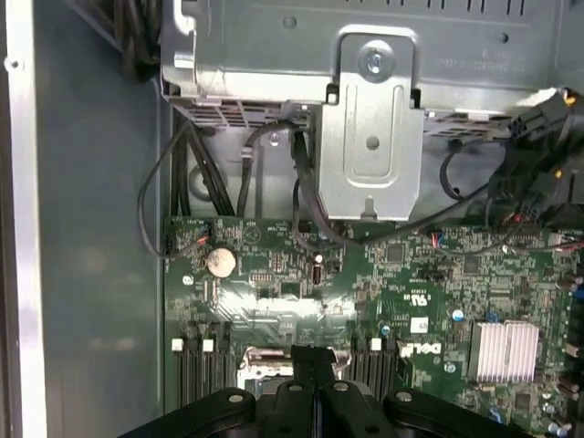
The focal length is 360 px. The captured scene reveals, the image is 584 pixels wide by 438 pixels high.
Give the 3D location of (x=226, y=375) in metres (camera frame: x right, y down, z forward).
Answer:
(-0.048, 0.111, 0.263)

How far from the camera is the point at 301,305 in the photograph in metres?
0.263

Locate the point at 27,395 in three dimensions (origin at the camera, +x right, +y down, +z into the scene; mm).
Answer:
(-78, 51, 106)

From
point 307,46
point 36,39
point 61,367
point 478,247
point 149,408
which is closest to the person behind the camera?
point 36,39

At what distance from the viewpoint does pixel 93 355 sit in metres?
0.157

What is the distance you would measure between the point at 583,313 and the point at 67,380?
334mm

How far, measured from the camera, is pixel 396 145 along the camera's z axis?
0.171 m

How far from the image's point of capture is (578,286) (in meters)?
0.267

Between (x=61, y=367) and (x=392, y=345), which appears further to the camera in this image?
(x=392, y=345)

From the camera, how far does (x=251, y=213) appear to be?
0.878 feet

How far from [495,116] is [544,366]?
21.3cm

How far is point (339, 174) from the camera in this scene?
0.559ft

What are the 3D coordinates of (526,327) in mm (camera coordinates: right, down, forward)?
(174, 77, 265)

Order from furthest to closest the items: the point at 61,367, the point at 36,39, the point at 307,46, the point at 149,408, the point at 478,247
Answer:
the point at 478,247 > the point at 149,408 > the point at 307,46 > the point at 61,367 > the point at 36,39

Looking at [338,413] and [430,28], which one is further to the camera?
[430,28]

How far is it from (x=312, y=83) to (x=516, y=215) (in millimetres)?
186

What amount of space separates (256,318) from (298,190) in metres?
0.098

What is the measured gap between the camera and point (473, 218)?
27.5 cm

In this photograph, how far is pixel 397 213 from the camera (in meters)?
0.174

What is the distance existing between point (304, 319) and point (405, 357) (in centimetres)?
7.5

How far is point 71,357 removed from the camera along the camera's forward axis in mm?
137

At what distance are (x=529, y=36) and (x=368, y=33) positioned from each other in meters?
0.078

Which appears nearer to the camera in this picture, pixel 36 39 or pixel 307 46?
pixel 36 39
